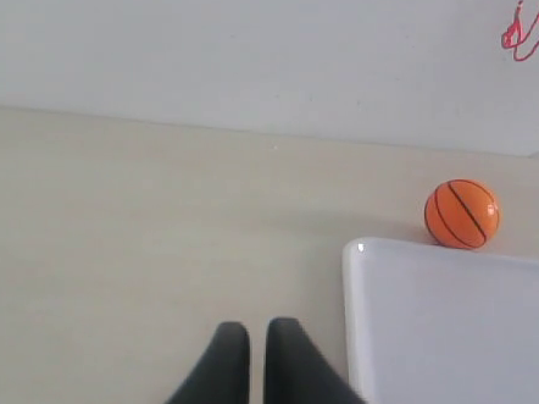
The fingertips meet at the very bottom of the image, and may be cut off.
The orange ball is how far from the camera?
Answer:
50.0 centimetres.
Horizontal alignment with the orange ball requires moving which way, left or right?
Answer:
Right.
